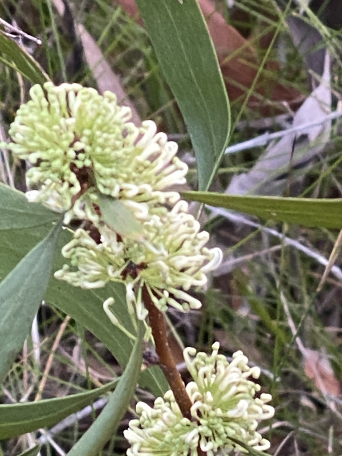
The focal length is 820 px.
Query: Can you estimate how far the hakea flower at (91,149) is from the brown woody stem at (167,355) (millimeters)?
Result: 64 millimeters
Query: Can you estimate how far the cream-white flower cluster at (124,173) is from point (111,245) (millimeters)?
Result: 17 millimeters
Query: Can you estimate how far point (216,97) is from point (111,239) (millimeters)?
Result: 56 millimeters
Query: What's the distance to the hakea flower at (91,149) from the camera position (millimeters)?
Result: 184 millimeters
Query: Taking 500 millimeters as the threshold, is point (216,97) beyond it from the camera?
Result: nope
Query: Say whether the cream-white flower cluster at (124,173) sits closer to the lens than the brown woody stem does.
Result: yep
